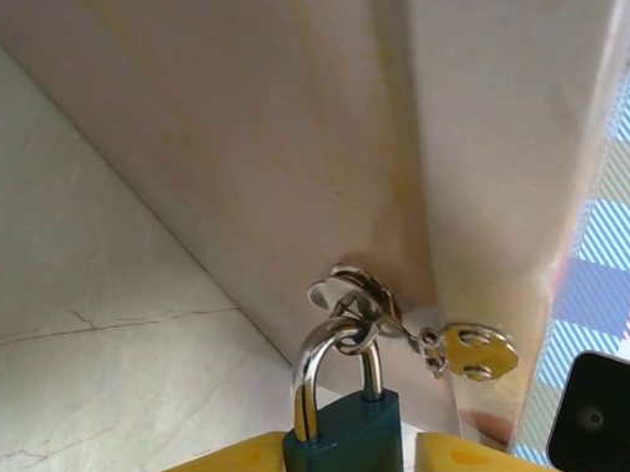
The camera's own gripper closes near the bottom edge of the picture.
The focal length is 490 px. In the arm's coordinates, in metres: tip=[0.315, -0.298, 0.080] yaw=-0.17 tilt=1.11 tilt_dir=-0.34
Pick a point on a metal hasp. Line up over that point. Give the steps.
Metal hasp: pixel (476, 350)
Where the gripper would land: (355, 457)
Error right in the image: about 0.013 m
Error up in the image: about 0.024 m
Image right, in the arm's axes = (cos(yaw), sin(yaw)) = (cos(-0.17), sin(-0.17)) = (0.986, -0.169)
Image up, in the arm's axes = (-sin(yaw), cos(yaw)) = (0.169, 0.986)
Move = error right * image right + error up * image up = 0.013 * (0.986, -0.169) + 0.024 * (0.169, 0.986) = (0.017, 0.021) m
Goal = tip + move = (0.315, -0.298) + (0.017, 0.021) = (0.332, -0.277) m
Distance to move = sqrt(0.017^2 + 0.021^2) = 0.027 m
Lined up before the move (within 0.02 m)? 0.027 >= 0.02, so no
